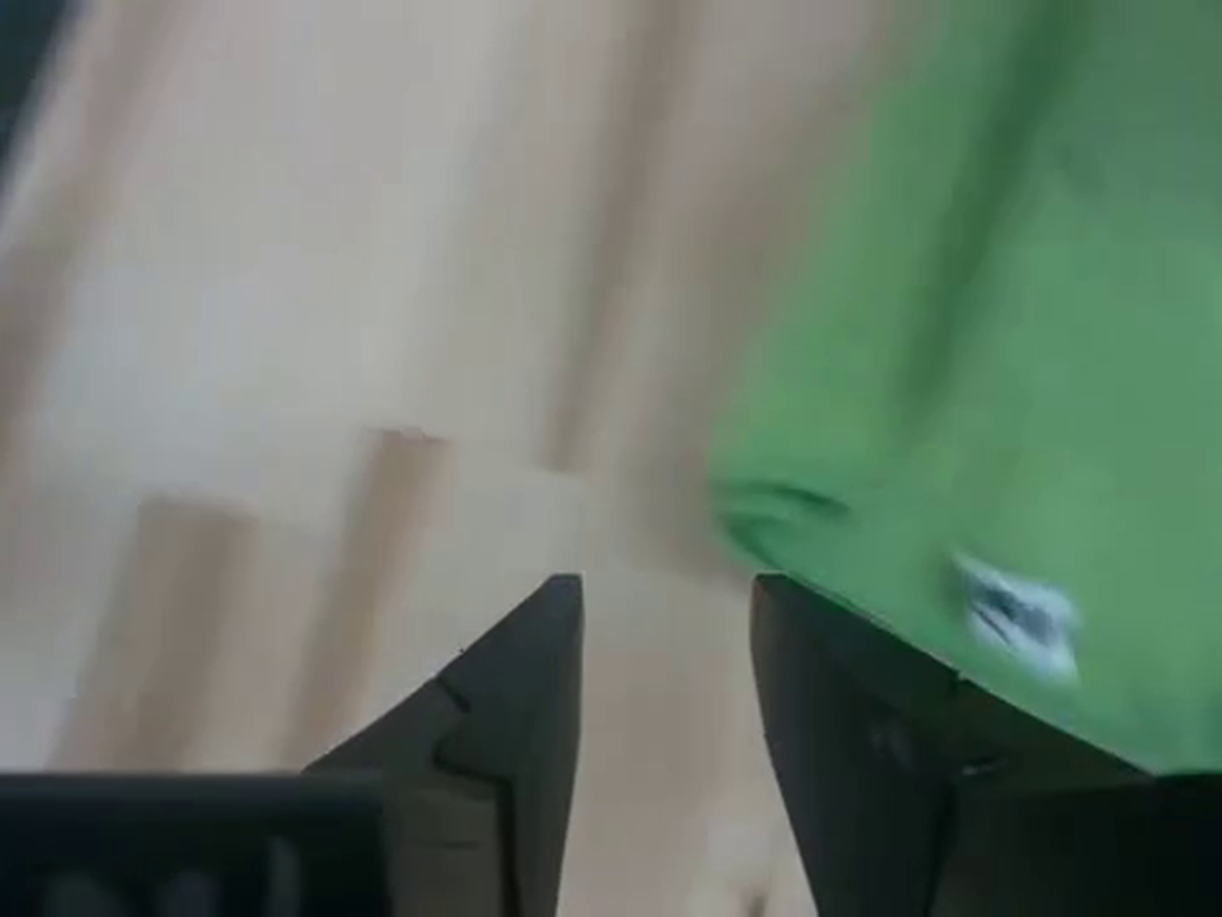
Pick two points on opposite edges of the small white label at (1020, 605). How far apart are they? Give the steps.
Real span: about 1.6 cm
Opposite edges: (1004, 651), (1029, 581)
Apparent span = sqrt((1029 - 1004)^2 + (651 - 581)^2) = 74 px
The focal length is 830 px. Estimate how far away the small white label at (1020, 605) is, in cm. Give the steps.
Depth = focal length * real span / apparent span = 830 * 1.6 / 74 = 17.9 cm
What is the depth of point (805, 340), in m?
0.190
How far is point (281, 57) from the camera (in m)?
0.203
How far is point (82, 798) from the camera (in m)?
0.034
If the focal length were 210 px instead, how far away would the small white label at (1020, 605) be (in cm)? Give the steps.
Depth = focal length * real span / apparent span = 210 * 1.6 / 74 = 4.5 cm
